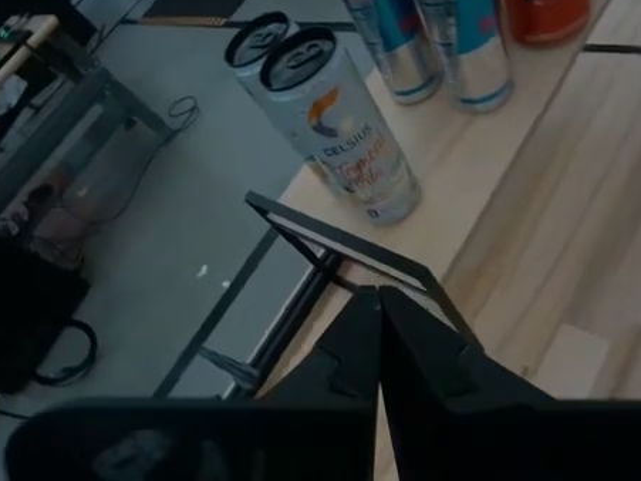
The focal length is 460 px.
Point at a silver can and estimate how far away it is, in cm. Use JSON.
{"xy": [311, 80], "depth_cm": 26.7}
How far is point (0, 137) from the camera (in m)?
3.584
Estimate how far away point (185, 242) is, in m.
2.101
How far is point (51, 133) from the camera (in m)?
2.190
